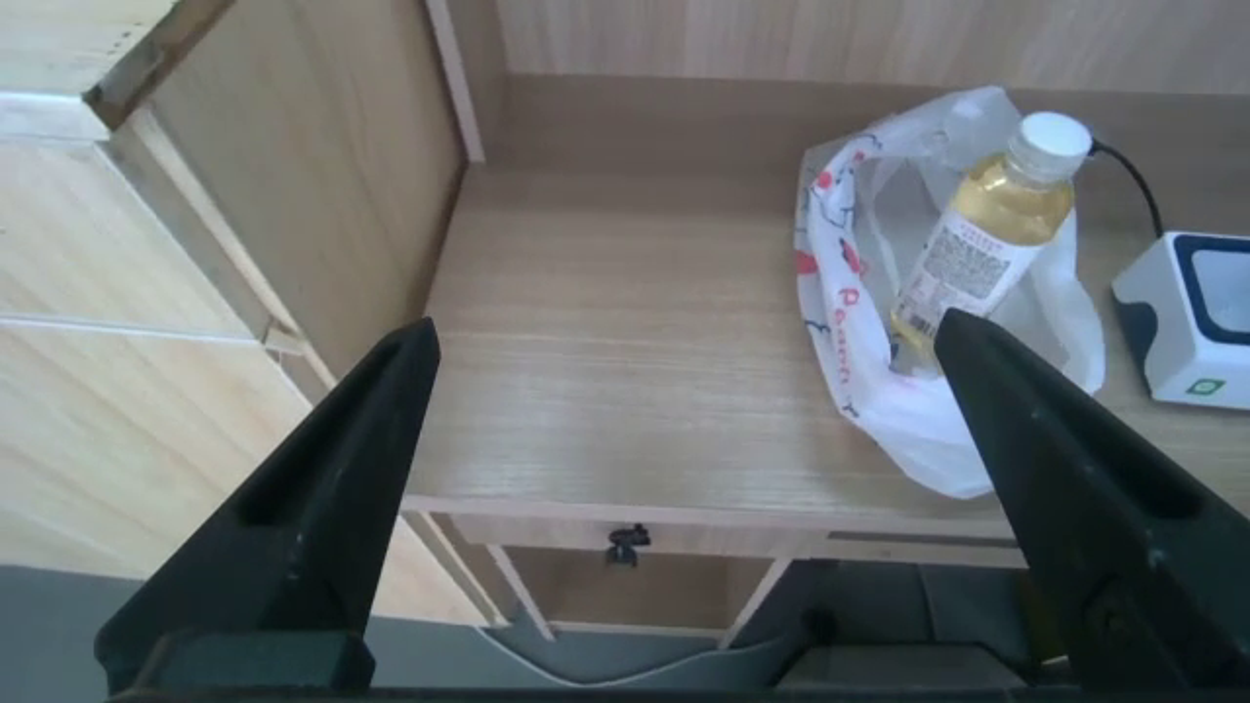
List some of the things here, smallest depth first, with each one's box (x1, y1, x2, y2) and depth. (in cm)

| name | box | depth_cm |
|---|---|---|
| wooden cabinet | [0, 0, 500, 625] | 29.5 |
| clear plastic bottle | [891, 113, 1092, 373] | 36.3 |
| white electronic device | [1111, 232, 1250, 410] | 42.8 |
| wooden cabinet | [404, 0, 1250, 646] | 44.8 |
| white plastic bag | [795, 88, 1105, 498] | 55.0 |

